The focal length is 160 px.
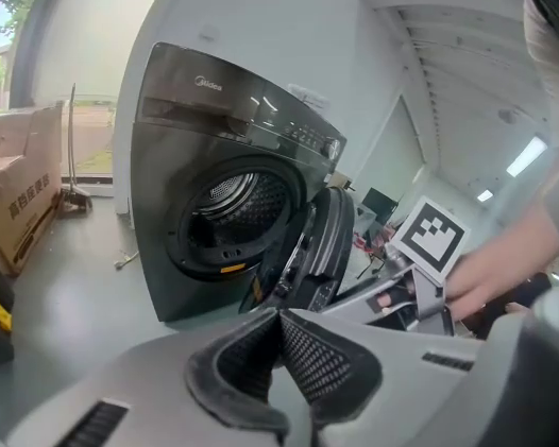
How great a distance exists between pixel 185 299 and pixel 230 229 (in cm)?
32.8

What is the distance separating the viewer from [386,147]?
236.2 centimetres

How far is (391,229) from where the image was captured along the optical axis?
2891 mm

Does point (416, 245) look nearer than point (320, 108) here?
Yes

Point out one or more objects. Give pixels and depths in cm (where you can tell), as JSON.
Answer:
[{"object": "door", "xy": [322, 252]}, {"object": "machine", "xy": [217, 135], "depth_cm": 28.0}]

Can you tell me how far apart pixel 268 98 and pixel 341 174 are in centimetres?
178.1

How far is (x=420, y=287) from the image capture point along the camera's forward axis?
4.47 inches

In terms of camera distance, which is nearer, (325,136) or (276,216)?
(325,136)

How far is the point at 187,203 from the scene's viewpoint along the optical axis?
332mm

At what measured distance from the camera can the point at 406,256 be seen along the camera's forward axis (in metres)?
0.127

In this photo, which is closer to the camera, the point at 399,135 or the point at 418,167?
the point at 399,135

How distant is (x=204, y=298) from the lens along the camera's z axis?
588mm

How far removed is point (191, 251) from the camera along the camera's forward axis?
45.7cm

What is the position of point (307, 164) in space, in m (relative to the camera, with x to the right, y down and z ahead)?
(0.085, -0.181, 0.468)

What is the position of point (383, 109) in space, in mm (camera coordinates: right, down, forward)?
(1287, -1439, 1577)

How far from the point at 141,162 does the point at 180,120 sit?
0.332 feet

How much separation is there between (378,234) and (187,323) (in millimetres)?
2553

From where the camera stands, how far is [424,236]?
0.394ft
